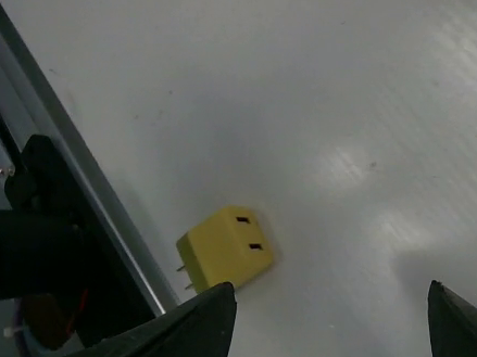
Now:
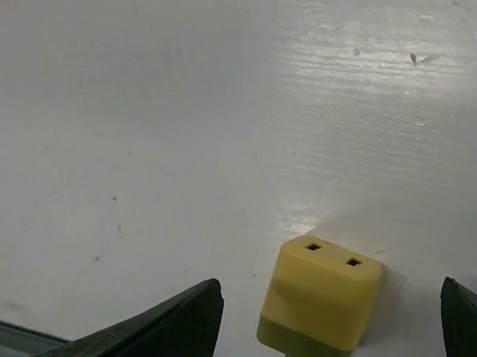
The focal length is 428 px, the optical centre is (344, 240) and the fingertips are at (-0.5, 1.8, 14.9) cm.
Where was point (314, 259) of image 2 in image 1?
[234, 230]
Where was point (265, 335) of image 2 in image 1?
[181, 245]
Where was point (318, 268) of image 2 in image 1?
[230, 236]
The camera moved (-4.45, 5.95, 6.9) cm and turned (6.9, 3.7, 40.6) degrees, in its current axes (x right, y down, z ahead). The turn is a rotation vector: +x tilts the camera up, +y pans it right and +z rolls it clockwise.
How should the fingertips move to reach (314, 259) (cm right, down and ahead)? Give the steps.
Same point in image 1: (234, 230)
Lens distortion: small
Corrected for the turn = (234, 230) rotated by (-6.9, -3.7, -40.6) degrees = (243, 364)
Shift in y = 364 - 259 = 105 px
Pixels from centre = 364 - 240 = 124 px
Depth = (focal length * move down - pixels from centre * move ahead) / shift = (428 * 5.95 - 124 * 6.9) / 105 = (2546.6 - 855.6) / 105 = 1691 / 105 = 16.1 cm
Right of the camera = (x - centre x) * depth / focal length = (314 - 344) * 16.1 / 428 = -1.1 cm
Down from the camera = (y - centre y) * depth / focal length = (259 - 240) * 16.1 / 428 = 0.7 cm
From the fingertips = (right, down, depth) - fingertips = (-1.1, 0.7, 16.1) - (-0.5, 1.8, 14.9) = (-0.6, -1.1, 1.2) cm
Would the fingertips close on that exact spot? no
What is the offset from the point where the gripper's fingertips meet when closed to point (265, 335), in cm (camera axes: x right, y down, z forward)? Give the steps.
Same point in image 1: (181, 245)
Lens distortion: small
Corrected for the turn = (181, 245) rotated by (-6.9, -3.7, -40.6) degrees = (209, 414)
Shift in y = 414 - 335 = 79 px
Pixels from centre = 414 - 240 = 174 px
Depth = (focal length * move down - pixels from centre * move ahead) / shift = (428 * 5.95 - 174 * 6.9) / 79 = (2546.6 - 1200.6) / 79 = 1346 / 79 = 17.0 cm
Right of the camera = (x - centre x) * depth / focal length = (265 - 344) * 17.0 / 428 = -3.1 cm
Down from the camera = (y - centre y) * depth / focal length = (335 - 240) * 17.0 / 428 = 3.8 cm
From the fingertips = (right, down, depth) - fingertips = (-3.1, 3.8, 17.0) - (-0.5, 1.8, 14.9) = (-2.6, 2.0, 2.1) cm
Would the fingertips close on that exact spot? no
